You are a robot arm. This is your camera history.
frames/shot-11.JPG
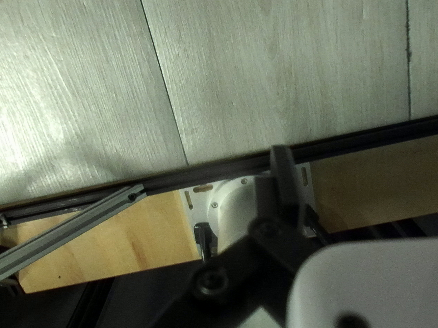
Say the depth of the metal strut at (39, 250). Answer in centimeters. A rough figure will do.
39cm
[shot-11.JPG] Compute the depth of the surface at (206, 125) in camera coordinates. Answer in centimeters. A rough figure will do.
48cm
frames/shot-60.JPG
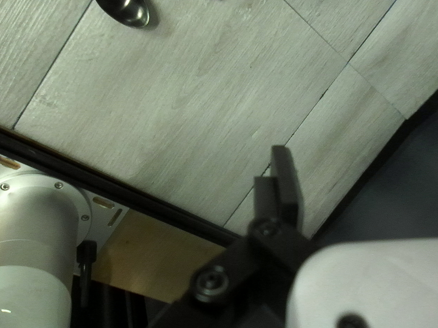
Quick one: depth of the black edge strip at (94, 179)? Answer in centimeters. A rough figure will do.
47cm
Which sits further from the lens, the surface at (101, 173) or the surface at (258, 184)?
the surface at (101, 173)
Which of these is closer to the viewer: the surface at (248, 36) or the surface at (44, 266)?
the surface at (44, 266)
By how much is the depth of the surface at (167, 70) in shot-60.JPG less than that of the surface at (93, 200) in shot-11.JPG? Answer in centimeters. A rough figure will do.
8cm
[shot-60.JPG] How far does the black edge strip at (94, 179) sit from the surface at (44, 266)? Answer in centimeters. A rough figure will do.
16cm
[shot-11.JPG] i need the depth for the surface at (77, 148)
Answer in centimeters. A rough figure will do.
50cm
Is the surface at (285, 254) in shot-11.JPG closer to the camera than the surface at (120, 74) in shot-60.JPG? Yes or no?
yes
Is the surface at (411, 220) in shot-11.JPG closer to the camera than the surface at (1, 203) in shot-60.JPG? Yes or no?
no
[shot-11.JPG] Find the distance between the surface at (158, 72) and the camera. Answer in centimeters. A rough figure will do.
45cm
